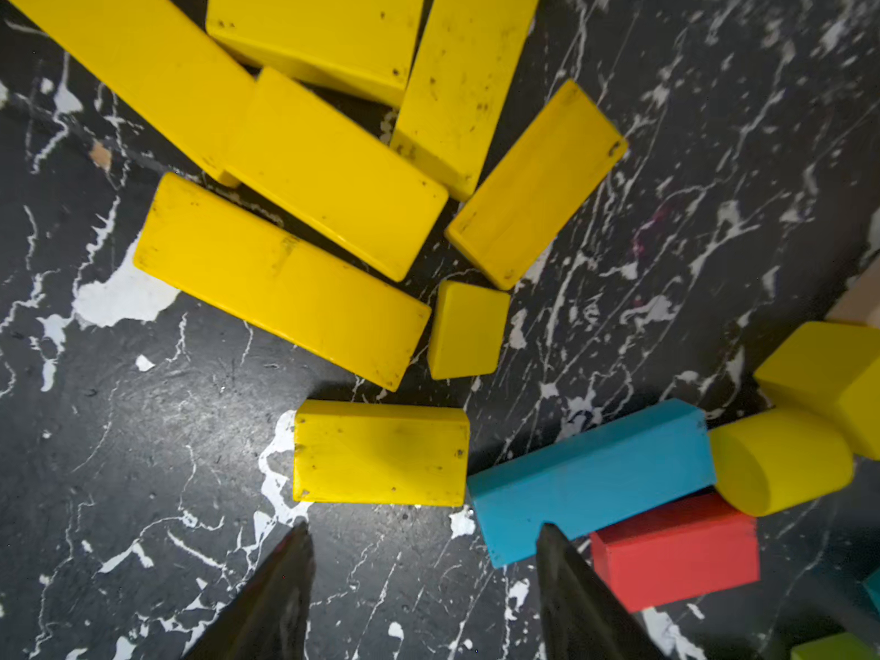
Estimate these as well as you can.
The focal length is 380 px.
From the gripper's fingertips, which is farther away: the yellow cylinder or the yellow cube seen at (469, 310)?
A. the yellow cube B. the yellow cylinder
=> B. the yellow cylinder
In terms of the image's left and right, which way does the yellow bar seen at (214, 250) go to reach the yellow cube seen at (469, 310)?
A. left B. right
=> B. right
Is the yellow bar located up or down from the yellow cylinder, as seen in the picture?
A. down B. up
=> B. up
